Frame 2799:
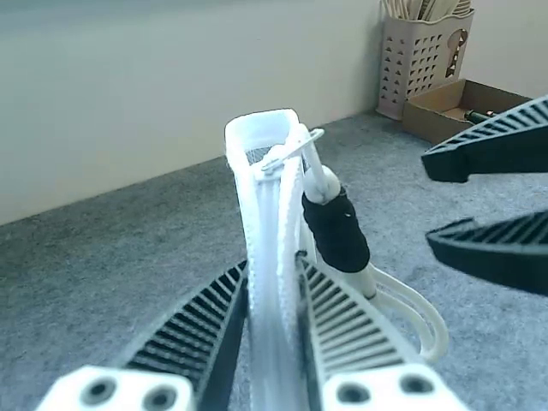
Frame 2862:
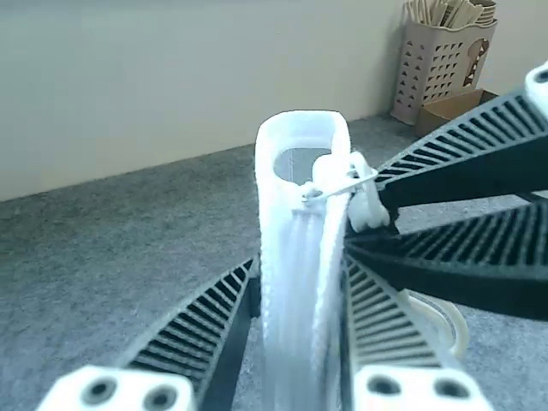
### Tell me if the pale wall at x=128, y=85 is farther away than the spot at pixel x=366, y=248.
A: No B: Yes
B

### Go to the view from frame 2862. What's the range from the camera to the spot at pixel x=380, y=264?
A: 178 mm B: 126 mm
B

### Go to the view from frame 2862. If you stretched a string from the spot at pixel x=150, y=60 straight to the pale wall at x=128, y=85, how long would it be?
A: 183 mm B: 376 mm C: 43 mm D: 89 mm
C

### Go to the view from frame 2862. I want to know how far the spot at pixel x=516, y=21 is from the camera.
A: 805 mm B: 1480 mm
A

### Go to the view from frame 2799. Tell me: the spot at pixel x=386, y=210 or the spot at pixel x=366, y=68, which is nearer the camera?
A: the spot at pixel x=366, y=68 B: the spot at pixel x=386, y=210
B

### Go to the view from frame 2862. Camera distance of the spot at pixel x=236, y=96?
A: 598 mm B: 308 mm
A

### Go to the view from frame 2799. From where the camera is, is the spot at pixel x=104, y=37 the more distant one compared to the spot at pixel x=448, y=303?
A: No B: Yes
B

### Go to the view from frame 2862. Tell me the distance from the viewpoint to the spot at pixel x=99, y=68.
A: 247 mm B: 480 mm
B

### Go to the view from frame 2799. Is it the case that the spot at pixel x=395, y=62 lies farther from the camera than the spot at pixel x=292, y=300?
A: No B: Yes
B

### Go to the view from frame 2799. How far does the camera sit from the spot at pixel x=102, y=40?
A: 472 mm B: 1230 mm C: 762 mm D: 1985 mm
A

